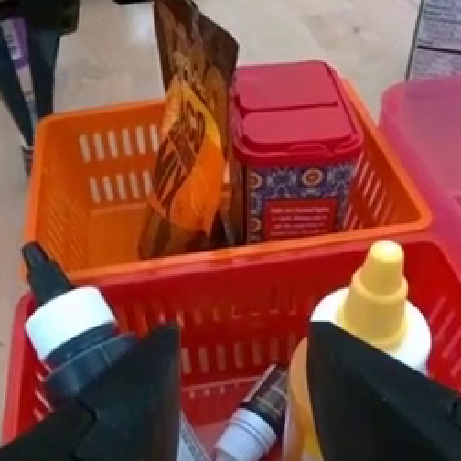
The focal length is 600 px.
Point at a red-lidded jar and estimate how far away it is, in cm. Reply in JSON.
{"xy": [297, 132], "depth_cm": 21.4}
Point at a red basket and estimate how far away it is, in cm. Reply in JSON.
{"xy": [240, 302], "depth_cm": 21.3}
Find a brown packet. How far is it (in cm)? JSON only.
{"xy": [187, 225], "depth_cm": 24.1}
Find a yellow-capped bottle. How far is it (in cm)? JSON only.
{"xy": [370, 308], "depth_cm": 12.1}
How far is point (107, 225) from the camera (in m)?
0.30
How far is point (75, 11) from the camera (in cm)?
30.3
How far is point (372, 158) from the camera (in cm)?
24.5
